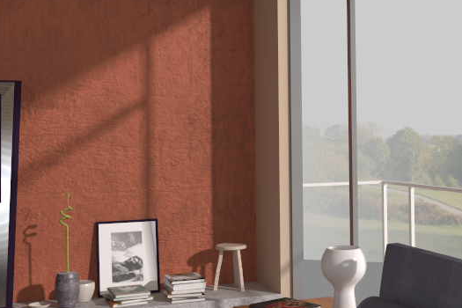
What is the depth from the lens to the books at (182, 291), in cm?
574.5
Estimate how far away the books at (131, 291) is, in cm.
561.3
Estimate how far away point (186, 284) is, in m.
5.73
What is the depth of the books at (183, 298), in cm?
574.2
